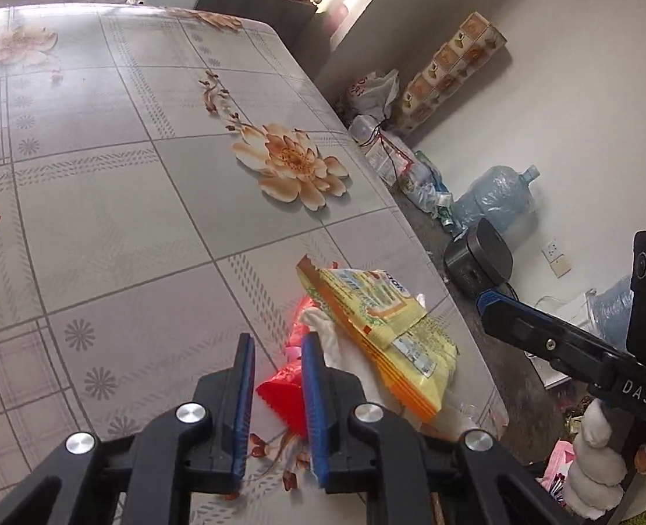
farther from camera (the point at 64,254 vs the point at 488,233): the point at 488,233
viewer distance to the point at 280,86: 14 inches
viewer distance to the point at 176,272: 7 inches
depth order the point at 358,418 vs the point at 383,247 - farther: the point at 383,247
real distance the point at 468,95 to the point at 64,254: 73 inches
